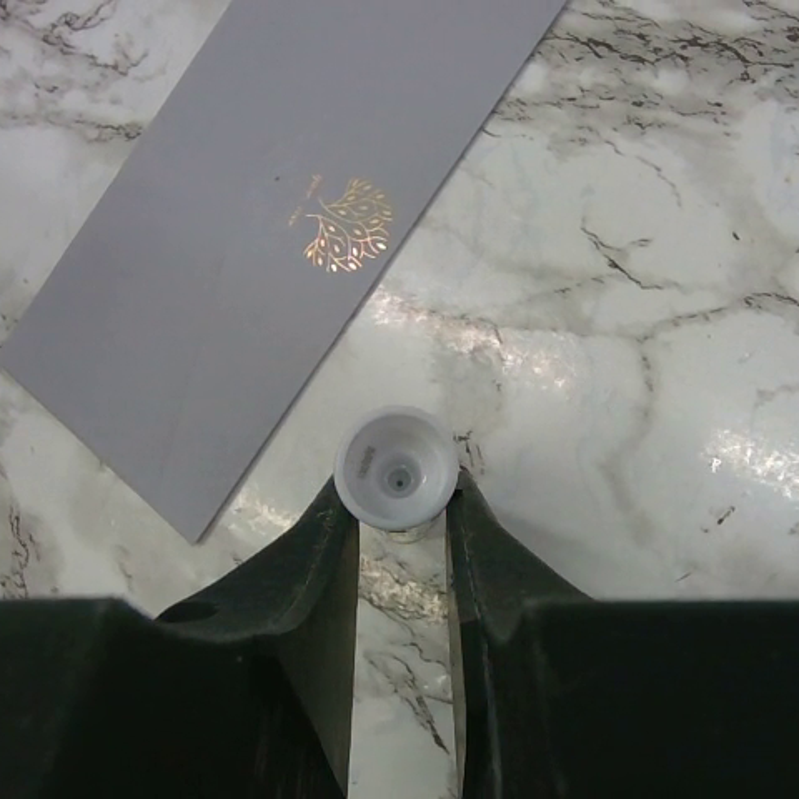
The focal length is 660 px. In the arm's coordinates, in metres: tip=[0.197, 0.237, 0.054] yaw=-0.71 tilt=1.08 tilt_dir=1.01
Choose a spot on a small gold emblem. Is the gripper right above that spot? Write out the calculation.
Small gold emblem: at (352, 237)
Where the gripper would land: (405, 489)
Gap right in the image ~ -0.029 m
Gap up in the image ~ 0.082 m
Image right, in the arm's axes = (cos(yaw), sin(yaw)) = (cos(-0.71), sin(-0.71)) = (0.758, -0.652)
Image up, in the arm's axes = (-sin(yaw), cos(yaw)) = (0.652, 0.758)
Move = gap right * image right + gap up * image up = -0.029 * (0.758, -0.652) + 0.082 * (0.652, 0.758) = (0.031, 0.081) m
New position = tip + move = (0.197, 0.237) + (0.031, 0.081) = (0.228, 0.318) m
Length of the move = sqrt(0.031**2 + 0.081**2) = 0.087 m
Lined up (within 0.02 m)? 0.087 >= 0.02, so no
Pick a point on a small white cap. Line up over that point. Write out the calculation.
Small white cap: at (397, 458)
Where the gripper would land: (405, 489)
Gap right in the image ~ 0.009 m
Gap up in the image ~ 0.004 m
Image right, in the arm's axes = (cos(yaw), sin(yaw)) = (cos(-0.71), sin(-0.71)) = (0.758, -0.652)
Image up, in the arm's axes = (-sin(yaw), cos(yaw)) = (0.652, 0.758)
Move = gap right * image right + gap up * image up = 0.009 * (0.758, -0.652) + 0.004 * (0.652, 0.758) = (0.009, -0.003) m
New position = tip + move = (0.197, 0.237) + (0.009, -0.003) = (0.206, 0.234) m
Length of the move = sqrt(0.009**2 + (-0.003)**2) = 0.009 m
Lined up already (within 0.02 m)? 0.009 < 0.02, so yes
